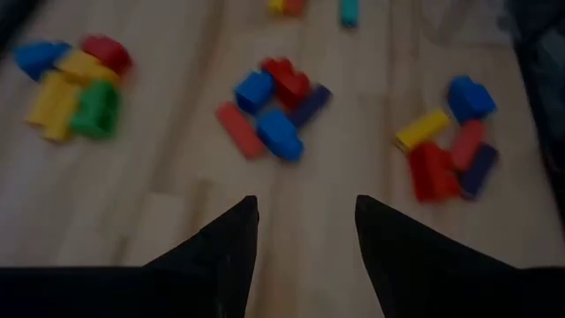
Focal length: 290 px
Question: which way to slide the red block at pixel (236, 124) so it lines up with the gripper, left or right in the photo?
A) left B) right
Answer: B)

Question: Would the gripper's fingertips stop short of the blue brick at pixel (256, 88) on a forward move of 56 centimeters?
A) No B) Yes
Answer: A)

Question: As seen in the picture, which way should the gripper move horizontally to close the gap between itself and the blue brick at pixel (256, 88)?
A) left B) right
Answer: A)

